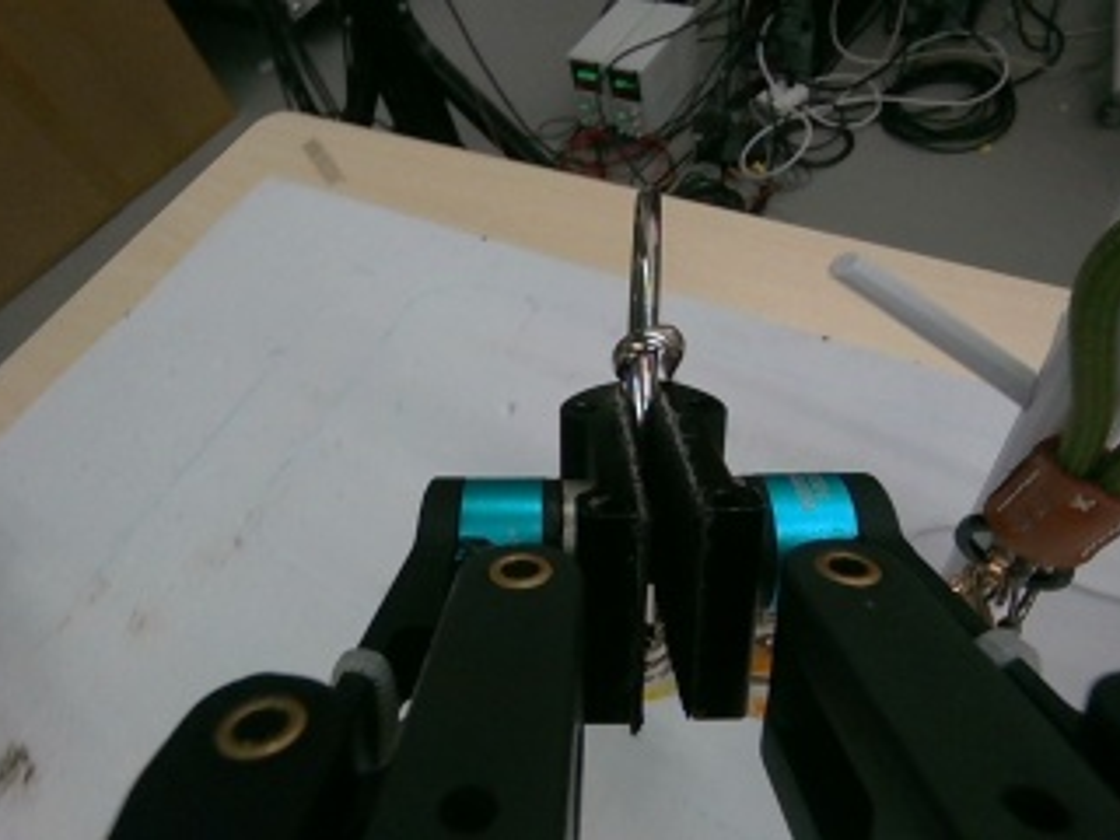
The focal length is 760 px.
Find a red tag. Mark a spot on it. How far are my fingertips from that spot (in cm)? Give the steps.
Where the fingertips would meet: pixel (615, 463), depth ~ 11.2 cm
Red tag: pixel (1058, 516), depth ~ 15.9 cm
Ahead = object depth - fingertip depth = 15.9 - 11.2 = 4.7 cm
Right of the fingertips ~ 9.7 cm
Down from the fingertips ~ 1.4 cm
Distance = sqrt(ahead**2 + right**2 + down**2) = sqrt(4.7**2 + 9.7**2 + 1.4**2) = 10.9 cm
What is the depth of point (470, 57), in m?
1.830
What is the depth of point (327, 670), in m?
0.315
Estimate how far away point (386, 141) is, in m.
0.546
